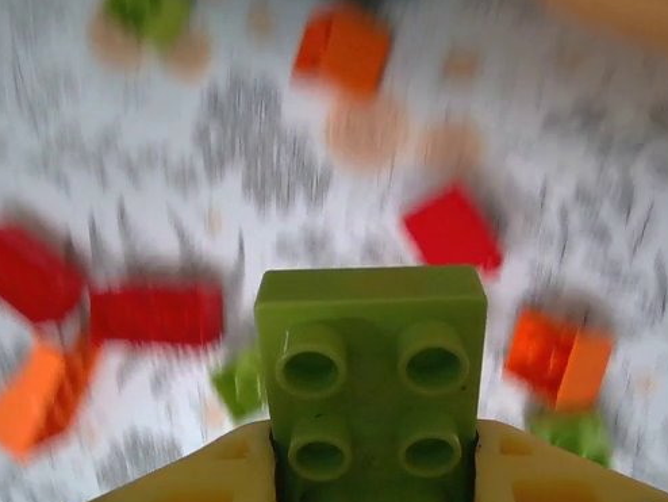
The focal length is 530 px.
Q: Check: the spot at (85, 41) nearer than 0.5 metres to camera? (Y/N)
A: Y.
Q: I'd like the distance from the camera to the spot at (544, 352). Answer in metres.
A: It's about 0.224 metres away.
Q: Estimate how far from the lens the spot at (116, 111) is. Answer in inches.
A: Somewhere near 11.5 inches.
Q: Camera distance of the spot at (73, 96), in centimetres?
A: Approximately 29.9 centimetres.
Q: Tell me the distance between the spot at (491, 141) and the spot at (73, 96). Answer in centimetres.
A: Looks like 22.7 centimetres.
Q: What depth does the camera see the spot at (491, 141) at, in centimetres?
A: Approximately 24.4 centimetres.
